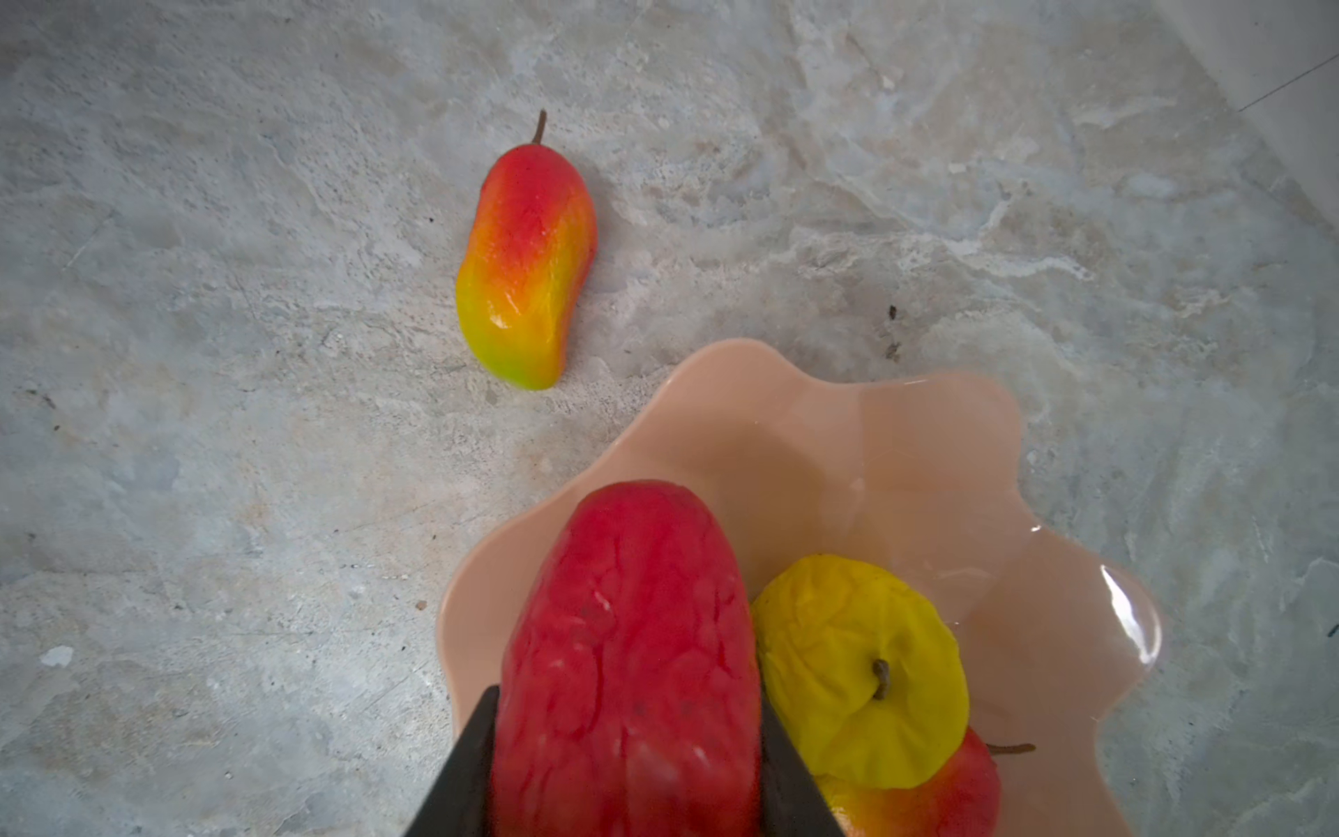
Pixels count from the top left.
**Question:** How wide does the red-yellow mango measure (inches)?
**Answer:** 1.7 inches.

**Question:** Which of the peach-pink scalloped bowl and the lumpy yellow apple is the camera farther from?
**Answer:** The peach-pink scalloped bowl.

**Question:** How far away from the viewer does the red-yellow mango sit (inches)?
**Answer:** 6.4 inches.

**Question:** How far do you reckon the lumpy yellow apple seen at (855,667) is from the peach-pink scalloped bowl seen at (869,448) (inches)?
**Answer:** 3.2 inches.

